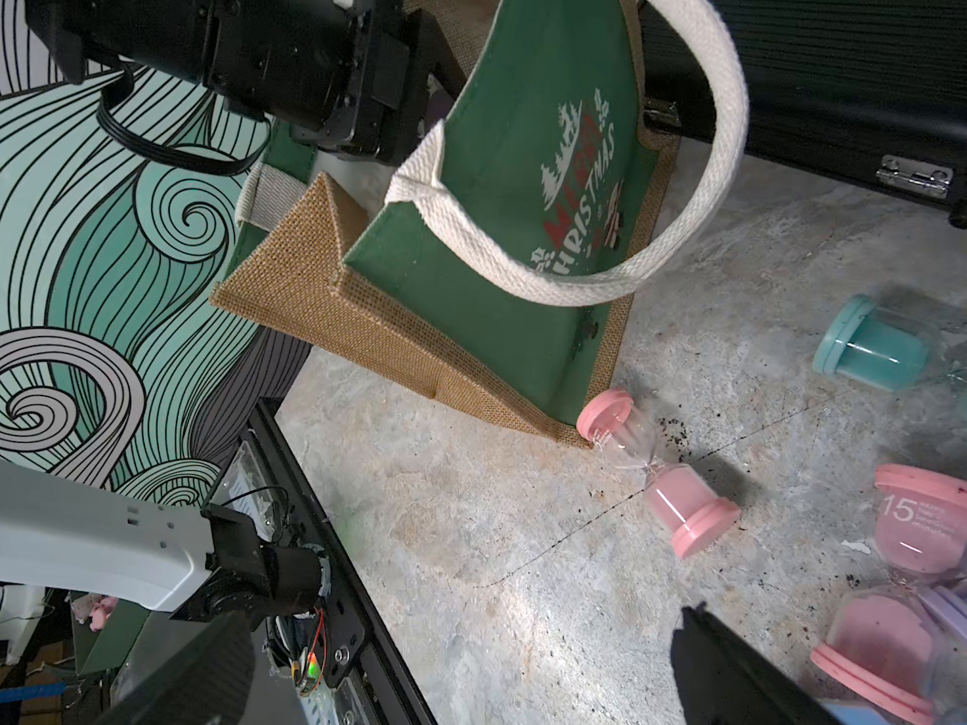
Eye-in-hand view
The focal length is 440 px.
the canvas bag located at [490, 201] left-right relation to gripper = Right.
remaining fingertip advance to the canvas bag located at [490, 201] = 15 cm.
